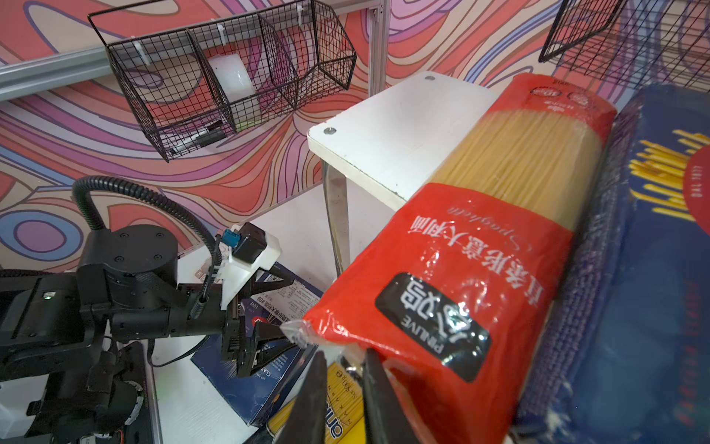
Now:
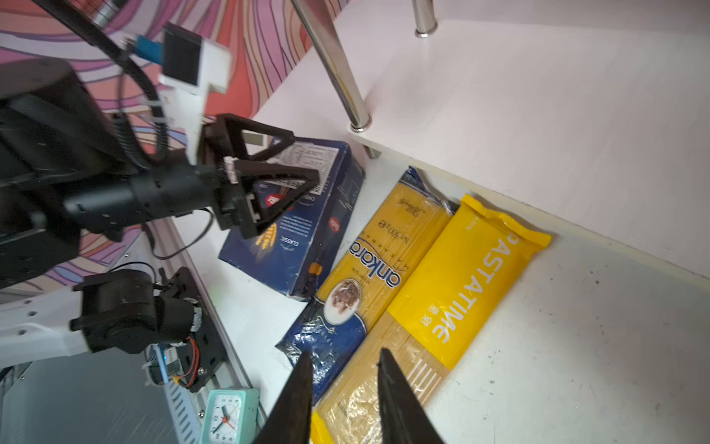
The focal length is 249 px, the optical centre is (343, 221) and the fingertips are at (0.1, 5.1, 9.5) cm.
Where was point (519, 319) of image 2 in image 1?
out of view
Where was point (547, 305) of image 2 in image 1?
out of view
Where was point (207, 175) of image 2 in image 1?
[233, 327]
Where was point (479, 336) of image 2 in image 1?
out of view
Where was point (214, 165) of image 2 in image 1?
[235, 308]
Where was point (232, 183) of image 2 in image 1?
[248, 335]
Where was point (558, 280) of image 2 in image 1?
out of view
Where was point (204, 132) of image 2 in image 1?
[239, 290]
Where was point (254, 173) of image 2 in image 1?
[268, 338]
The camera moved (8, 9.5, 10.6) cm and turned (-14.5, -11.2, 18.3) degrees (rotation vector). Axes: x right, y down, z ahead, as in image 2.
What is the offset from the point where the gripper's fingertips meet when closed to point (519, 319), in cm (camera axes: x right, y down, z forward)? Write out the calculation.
Same point in image 1: out of view, so can't triangulate
Estimated depth ≈ 24.7 cm
Right of the camera ≈ 17.6 cm
Down from the camera ≈ 9.1 cm
From the fingertips = (right, down, depth) - fingertips = (17.6, 9.1, 24.7) - (0.1, 5.1, 9.5) = (17.5, 4.0, 15.2) cm
Between the fingers? no
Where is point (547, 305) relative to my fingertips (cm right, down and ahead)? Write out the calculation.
Same point in image 1: out of view, so can't triangulate
Estimated depth ≈ 24.5 cm
Right of the camera ≈ 20.1 cm
Down from the camera ≈ 7.7 cm
From the fingertips = (right, down, depth) - fingertips = (20.1, 7.7, 24.5) - (0.1, 5.1, 9.5) = (20.0, 2.6, 15.0) cm
Between the fingers? no
